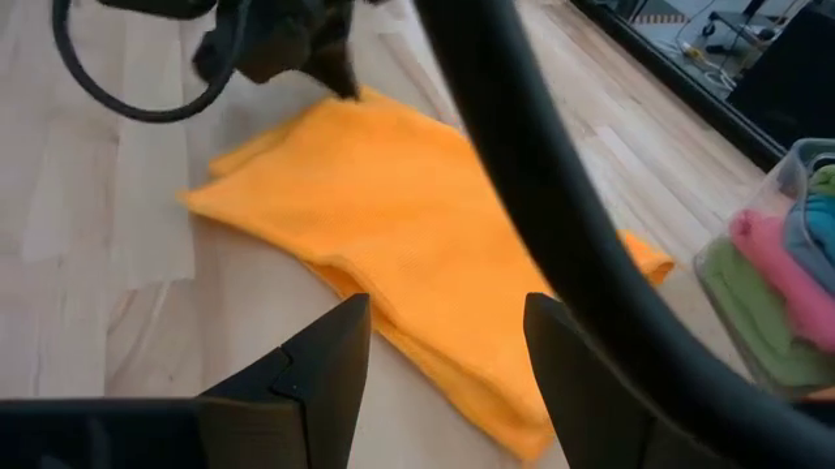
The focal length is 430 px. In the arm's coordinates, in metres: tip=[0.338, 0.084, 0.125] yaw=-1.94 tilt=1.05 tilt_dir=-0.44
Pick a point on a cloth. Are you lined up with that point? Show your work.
Cloth: pixel (799, 366)
Spot straight below the gripper: (400, 444)
Error right in the image ≈ 0.239 m
Error up in the image ≈ 0.047 m
Image right, in the arm's axes = (cos(yaw), sin(yaw)) = (cos(-1.94), sin(-1.94)) = (-0.361, -0.933)
Image up, in the arm's axes = (-sin(yaw), cos(yaw)) = (0.933, -0.361)
Move = error right × image right + error up × image up = 0.239 × (-0.361, -0.933) + 0.047 × (0.933, -0.361) = (-0.042, -0.240) m
New position = tip + move = (0.338, 0.084) + (-0.042, -0.240) = (0.296, -0.156) m
Distance to move = √((-0.042)² + (-0.240)²) = 0.244 m
Lined up (within 0.02 m)? 0.244 ≥ 0.02, so no
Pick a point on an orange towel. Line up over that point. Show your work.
Orange towel: pixel (358, 186)
Spot straight below the gripper: (400, 444)
Error right in the image ≈ -0.038 m
Error up in the image ≈ 0.176 m
Image right, in the arm's axes = (cos(yaw), sin(yaw)) = (cos(-1.94), sin(-1.94)) = (-0.361, -0.933)
Image up, in the arm's axes = (-sin(yaw), cos(yaw)) = (0.933, -0.361)
Move = error right × image right + error up × image up = -0.038 × (-0.361, -0.933) + 0.176 × (0.933, -0.361) = (0.178, -0.028) m
New position = tip + move = (0.338, 0.084) + (0.178, -0.028) = (0.516, 0.056) m
Distance to move = √(0.178² + (-0.028)²) = 0.180 m
Already lined up (within 0.02 m)? 0.180 ≥ 0.02, so no
